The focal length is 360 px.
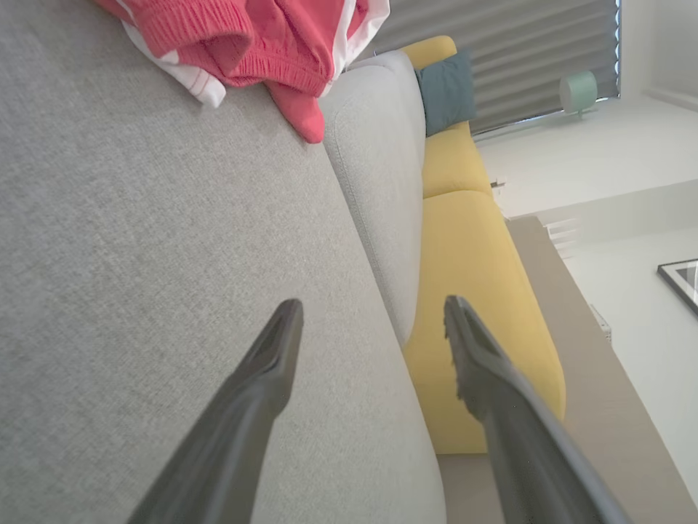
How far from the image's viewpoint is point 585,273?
5.765 feet

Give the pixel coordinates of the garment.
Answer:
(256, 36)

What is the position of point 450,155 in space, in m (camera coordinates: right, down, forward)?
(0.614, -0.645, 2.140)

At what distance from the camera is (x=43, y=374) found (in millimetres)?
122

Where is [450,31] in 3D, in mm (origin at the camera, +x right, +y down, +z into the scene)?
(907, -2062, 3170)

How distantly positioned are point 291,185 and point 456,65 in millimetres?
2701

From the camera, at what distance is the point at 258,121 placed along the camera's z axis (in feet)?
0.904

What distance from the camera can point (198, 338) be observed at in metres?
0.181

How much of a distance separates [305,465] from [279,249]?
0.152 m

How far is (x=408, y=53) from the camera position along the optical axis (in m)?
2.542

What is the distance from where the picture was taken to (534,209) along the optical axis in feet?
6.372

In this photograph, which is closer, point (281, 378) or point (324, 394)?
point (281, 378)

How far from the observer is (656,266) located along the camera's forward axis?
1.630m

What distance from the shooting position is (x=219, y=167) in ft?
0.720

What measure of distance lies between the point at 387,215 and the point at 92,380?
2.085 feet

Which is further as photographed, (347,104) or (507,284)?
(507,284)

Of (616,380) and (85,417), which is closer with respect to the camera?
(85,417)

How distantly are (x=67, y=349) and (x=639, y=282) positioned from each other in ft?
6.813
